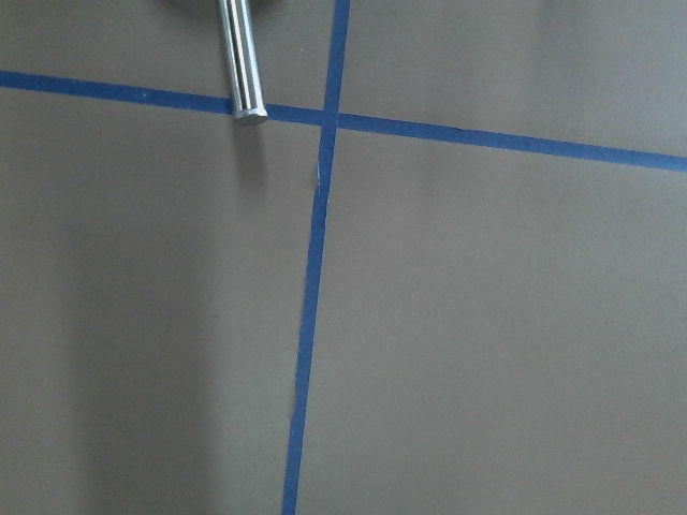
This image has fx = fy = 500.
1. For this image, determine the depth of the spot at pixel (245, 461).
343 mm
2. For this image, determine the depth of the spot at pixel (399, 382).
349 mm
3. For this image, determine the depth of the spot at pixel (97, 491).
334 mm
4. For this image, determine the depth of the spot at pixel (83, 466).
331 mm
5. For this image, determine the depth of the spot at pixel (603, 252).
355 mm
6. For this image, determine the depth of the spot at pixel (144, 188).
318 mm
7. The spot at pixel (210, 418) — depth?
337 mm
